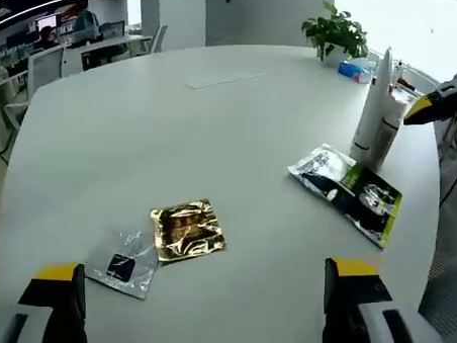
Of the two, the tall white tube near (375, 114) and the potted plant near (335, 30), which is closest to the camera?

the tall white tube

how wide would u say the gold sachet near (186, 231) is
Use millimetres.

approx. 64 millimetres

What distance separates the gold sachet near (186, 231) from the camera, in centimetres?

approx. 19.8 centimetres

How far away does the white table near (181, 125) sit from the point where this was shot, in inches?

approx. 14.0 inches

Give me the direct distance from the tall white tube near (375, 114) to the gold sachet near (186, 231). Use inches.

approx. 11.1 inches

